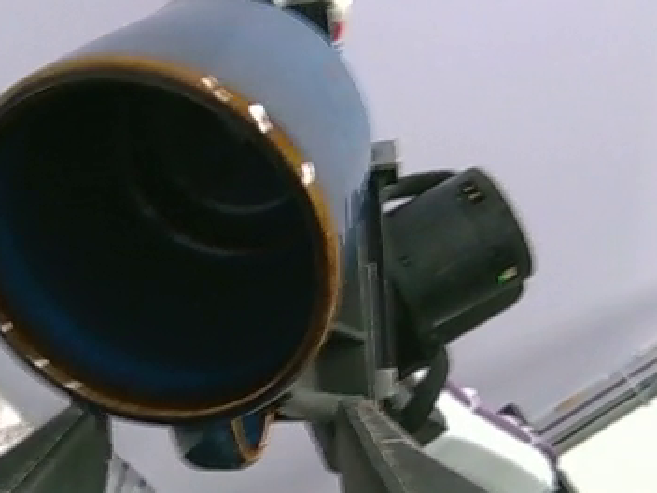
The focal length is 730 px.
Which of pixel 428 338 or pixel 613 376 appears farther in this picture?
pixel 613 376

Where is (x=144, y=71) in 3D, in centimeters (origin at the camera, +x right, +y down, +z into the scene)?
(-2.5, -2.3, 9.9)

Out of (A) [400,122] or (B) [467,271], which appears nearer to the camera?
(B) [467,271]

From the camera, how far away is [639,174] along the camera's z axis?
73.8 cm

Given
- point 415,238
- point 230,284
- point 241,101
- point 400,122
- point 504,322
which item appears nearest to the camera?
point 241,101

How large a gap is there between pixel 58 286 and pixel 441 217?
213mm

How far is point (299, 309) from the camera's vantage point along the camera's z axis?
0.427 feet

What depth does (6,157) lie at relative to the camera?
10.9cm

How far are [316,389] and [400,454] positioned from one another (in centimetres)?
11.6

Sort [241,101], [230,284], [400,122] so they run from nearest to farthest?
[241,101] < [230,284] < [400,122]

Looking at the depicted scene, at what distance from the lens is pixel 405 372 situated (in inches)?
13.58

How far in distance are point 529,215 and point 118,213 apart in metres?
0.646

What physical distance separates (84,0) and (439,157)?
355 mm

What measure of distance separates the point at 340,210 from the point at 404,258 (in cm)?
20.9

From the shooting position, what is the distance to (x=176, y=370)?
0.412 ft

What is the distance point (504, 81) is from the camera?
701 millimetres

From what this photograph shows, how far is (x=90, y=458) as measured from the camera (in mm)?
101

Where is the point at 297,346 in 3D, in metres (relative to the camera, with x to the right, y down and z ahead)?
(-0.005, 0.016, 0.116)

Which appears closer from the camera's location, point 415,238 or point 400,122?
point 415,238

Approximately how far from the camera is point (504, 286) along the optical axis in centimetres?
32.9

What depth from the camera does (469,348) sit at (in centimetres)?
78.7

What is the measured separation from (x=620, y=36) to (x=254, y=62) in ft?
2.171

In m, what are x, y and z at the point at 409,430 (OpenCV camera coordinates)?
(0.040, 0.092, 0.364)
